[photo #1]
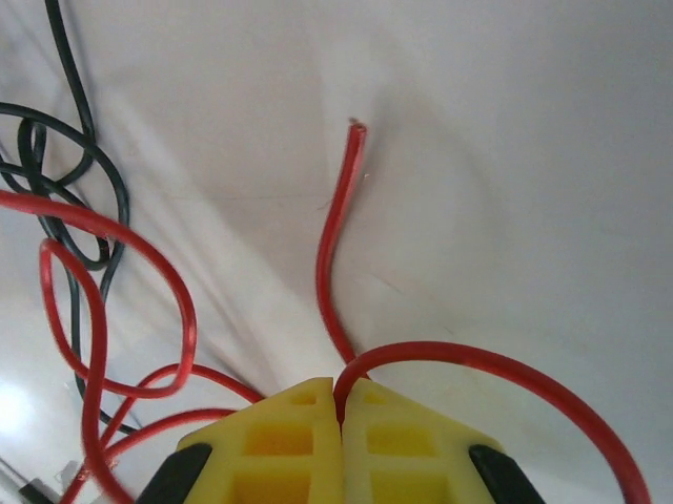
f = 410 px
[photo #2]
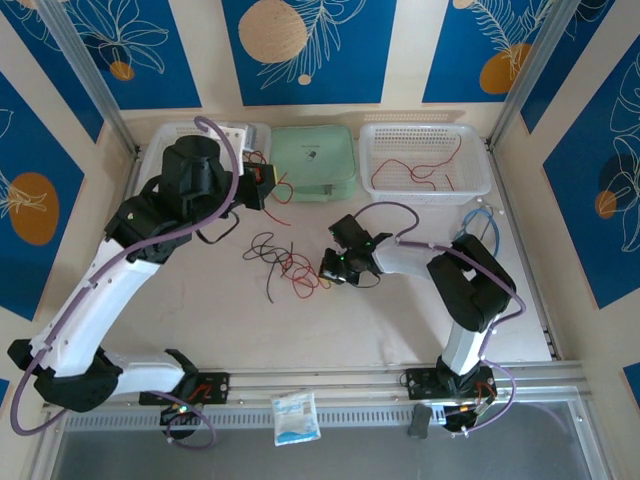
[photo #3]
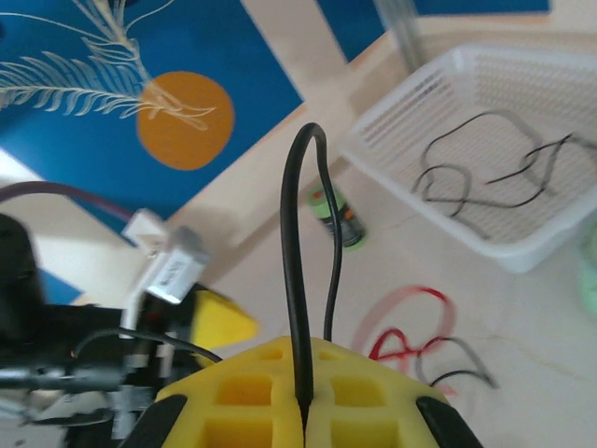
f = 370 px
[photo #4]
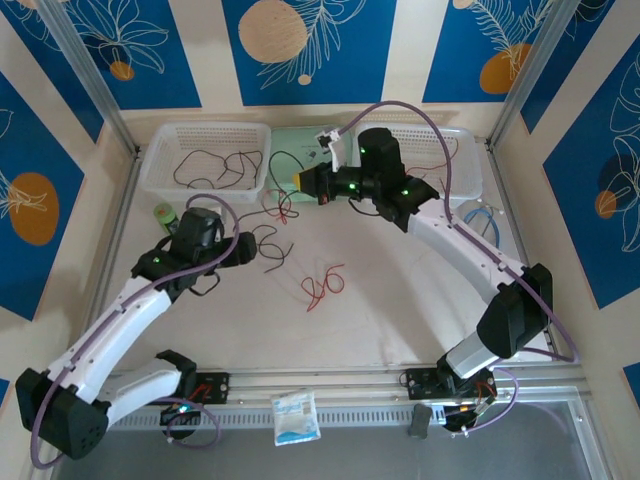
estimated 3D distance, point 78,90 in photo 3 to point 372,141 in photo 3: 44.9 cm
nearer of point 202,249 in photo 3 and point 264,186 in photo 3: point 202,249 in photo 3
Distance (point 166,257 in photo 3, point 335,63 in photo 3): 56.6 cm
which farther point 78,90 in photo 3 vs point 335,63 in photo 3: point 335,63 in photo 3
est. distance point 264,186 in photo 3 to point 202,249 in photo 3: 49.0 cm
